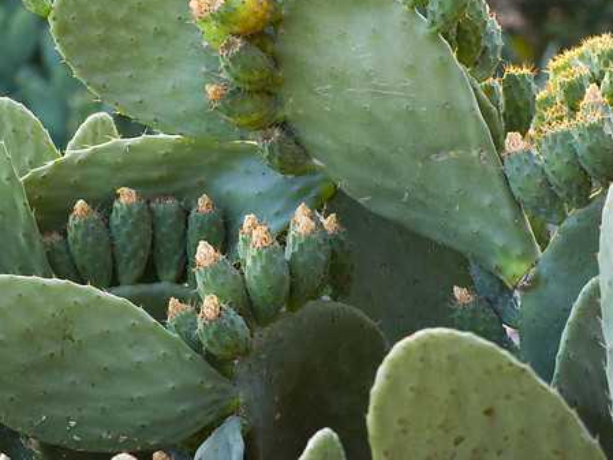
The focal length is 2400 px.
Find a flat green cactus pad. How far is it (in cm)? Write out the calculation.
Position in the image: (174, 176)
Opposite edges: (26, 176), (332, 184)
Size in the image = √((332 − 26)² + (184 − 176)²) = 306 px
Actual size ≈ 25.5 cm
Distance from the camera = focal length × actual size ÷ size in the image = 2400 × 25.5 ÷ 306 = 200.0 cm
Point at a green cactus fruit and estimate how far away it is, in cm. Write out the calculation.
Position in the image: (306, 257)
Opposite edges: (301, 306), (306, 205)
Size in the image = √((306 − 301)² + (306 − 205)²) = 101 px
Actual size ≈ 7.4 cm
Distance from the camera = focal length × actual size ÷ size in the image = 2400 × 7.4 ÷ 101 = 175.8 cm
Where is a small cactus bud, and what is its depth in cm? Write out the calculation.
Position in the image: (130, 235)
Opposite edges: (130, 189), (130, 284)
Size in the image = 284 − 189 = 95 px
Actual size ≈ 7.7 cm
Distance from the camera = focal length × actual size ÷ size in the image = 2400 × 7.7 ÷ 95 = 194.5 cm
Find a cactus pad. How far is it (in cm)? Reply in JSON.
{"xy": [397, 123], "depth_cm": 188.8}
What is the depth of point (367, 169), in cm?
188.8
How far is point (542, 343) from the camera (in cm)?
179.2
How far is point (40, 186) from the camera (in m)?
2.000
